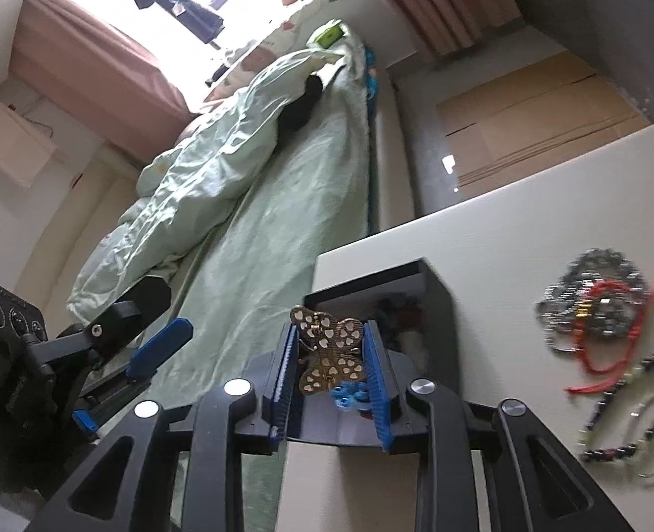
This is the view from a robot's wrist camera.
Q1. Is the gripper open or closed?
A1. Partly closed, gripping an object

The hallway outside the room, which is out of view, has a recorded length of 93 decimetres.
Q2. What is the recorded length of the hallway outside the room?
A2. 93 decimetres

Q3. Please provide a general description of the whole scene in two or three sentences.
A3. A black gripper with blue pads holds a gold butterfly-shaped ornament above a dark open box on a white surface. Several pieces of jewellery, including a silver chain, a red cord and beaded strands, lie on the surface to the right. In the background are a bed with pale green bedding, pinkish curtains beside a bright window, and flat brown cardboard on the floor.

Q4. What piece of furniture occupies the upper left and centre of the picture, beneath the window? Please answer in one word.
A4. Bed

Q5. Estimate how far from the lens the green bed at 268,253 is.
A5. Around 44.5 cm.

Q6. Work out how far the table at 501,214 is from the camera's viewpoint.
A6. Depth: 22.1 cm.

